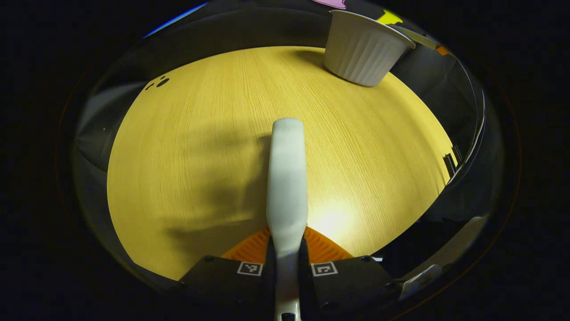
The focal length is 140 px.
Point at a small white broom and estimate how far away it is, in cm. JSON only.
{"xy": [287, 178], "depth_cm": 10.5}
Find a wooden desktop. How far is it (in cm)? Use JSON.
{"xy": [200, 156], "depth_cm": 15.8}
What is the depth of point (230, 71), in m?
0.214
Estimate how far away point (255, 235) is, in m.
0.105
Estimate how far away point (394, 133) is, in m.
0.202
